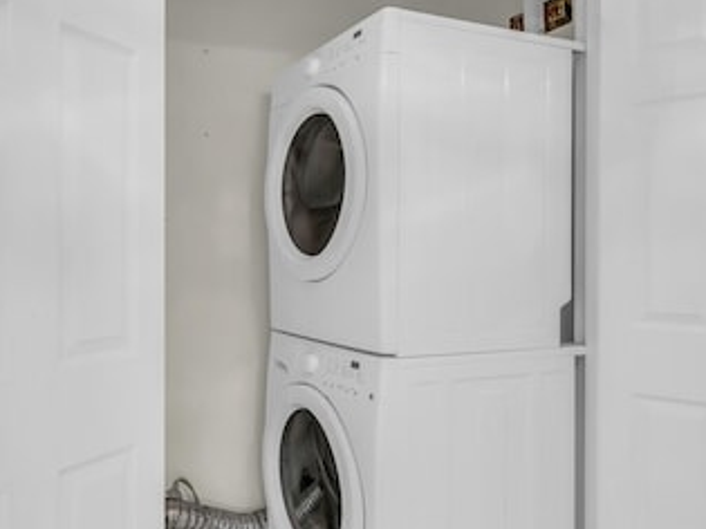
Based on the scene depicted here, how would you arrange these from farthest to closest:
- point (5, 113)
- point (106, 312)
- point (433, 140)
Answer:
1. point (433, 140)
2. point (106, 312)
3. point (5, 113)

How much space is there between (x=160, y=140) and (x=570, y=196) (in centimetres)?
128

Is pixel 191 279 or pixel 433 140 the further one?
pixel 191 279

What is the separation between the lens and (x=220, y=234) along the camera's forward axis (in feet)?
7.96

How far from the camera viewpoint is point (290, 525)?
81.1 inches

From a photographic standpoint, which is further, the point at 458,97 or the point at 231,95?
the point at 231,95

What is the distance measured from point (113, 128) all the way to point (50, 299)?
1.19 feet

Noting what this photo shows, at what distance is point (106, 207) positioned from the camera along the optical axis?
119 cm

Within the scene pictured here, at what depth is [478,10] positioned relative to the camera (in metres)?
2.69

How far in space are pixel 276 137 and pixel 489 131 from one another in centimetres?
70

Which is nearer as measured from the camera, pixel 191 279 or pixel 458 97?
pixel 458 97

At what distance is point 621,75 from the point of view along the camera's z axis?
196 centimetres

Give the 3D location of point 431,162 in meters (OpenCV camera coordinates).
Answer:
(0.19, -0.27, 1.76)

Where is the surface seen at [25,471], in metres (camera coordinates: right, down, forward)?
(-0.56, 0.35, 1.02)

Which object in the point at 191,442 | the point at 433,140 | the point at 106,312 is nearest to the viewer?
the point at 106,312

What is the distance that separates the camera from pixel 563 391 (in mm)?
2019

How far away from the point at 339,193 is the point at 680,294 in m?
0.94

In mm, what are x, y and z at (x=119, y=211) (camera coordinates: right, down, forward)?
(-465, -105, 1226)

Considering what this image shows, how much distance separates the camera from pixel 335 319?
189cm

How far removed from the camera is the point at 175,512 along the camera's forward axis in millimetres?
2115

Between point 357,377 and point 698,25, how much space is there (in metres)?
1.26

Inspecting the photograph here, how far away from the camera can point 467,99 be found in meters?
1.83

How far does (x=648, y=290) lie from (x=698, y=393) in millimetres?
290
